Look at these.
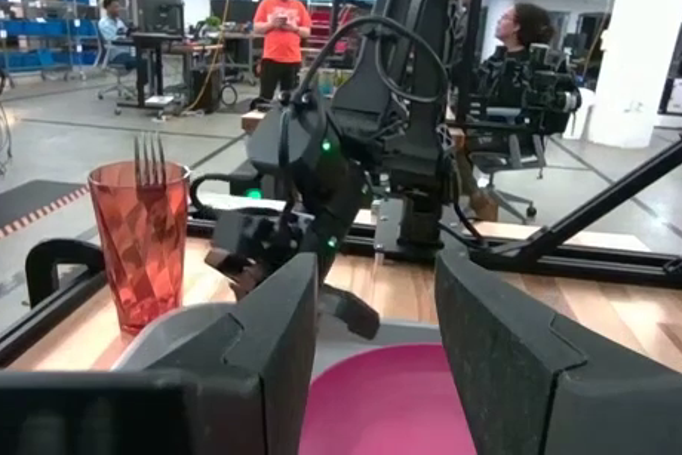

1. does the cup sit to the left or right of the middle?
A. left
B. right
A. left
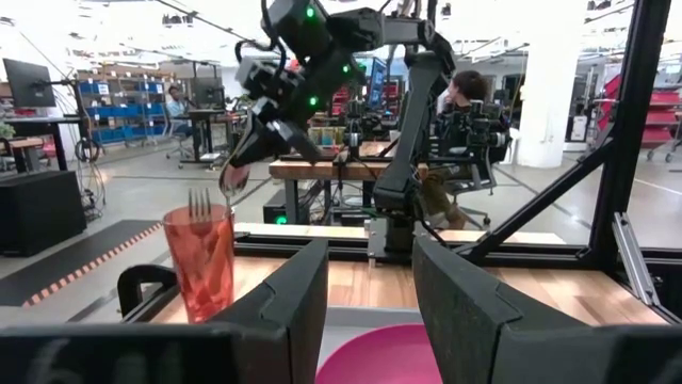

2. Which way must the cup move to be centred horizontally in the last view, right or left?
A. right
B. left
A. right
